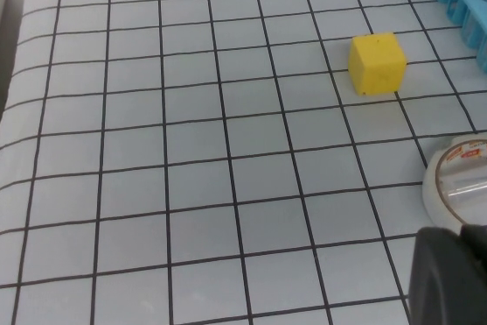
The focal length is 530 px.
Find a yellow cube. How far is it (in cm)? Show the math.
Pixel: (377, 58)
Opposite edges: (373, 34), (380, 93)
Size in the image = √((380 - 373)² + (93 - 34)²) = 59 px
True size ≈ 5.2 cm
Distance from the camera = focal length × true size / size in the image = 530 × 5.2 / 59 = 46.7 cm
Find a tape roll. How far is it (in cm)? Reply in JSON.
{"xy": [458, 155], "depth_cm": 42.3}
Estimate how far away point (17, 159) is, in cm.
43.5
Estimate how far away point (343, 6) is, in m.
0.56
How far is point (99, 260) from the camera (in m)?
0.38
